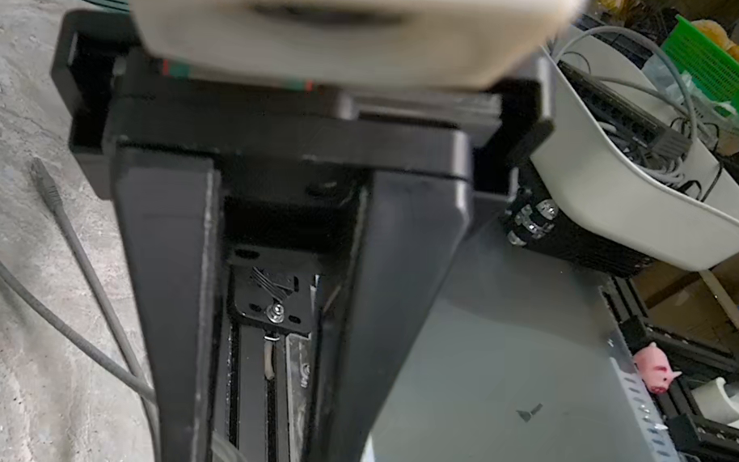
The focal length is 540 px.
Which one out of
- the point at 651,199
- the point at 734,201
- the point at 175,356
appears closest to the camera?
the point at 175,356

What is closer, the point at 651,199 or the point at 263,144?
the point at 263,144

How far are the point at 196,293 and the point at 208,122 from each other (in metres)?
0.031

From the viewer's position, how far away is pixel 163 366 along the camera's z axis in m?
0.098

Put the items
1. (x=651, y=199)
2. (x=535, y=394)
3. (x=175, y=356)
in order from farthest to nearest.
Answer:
(x=651, y=199)
(x=535, y=394)
(x=175, y=356)

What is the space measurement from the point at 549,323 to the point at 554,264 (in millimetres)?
104

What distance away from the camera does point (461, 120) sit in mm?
121

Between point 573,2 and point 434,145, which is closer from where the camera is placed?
point 573,2

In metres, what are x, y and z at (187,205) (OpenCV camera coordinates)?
(-0.035, -0.005, 0.100)

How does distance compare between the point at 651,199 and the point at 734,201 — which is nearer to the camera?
the point at 651,199

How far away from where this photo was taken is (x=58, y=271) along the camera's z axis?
344 millimetres

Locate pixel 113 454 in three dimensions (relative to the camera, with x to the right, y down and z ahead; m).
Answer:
(-0.153, 0.126, 0.293)

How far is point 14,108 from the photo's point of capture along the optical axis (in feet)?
1.335

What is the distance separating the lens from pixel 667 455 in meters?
0.622

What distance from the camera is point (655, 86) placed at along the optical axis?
0.885 meters

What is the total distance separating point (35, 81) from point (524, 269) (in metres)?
0.552

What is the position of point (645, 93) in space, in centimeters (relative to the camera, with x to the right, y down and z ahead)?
(34.9, -16.6, 85.9)

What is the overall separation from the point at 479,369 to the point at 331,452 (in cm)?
44.7

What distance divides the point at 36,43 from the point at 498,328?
52.1 centimetres

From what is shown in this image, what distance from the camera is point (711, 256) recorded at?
2.331 ft

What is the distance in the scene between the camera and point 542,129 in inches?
5.08

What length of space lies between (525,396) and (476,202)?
1.492 ft

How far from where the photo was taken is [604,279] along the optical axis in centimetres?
78.2
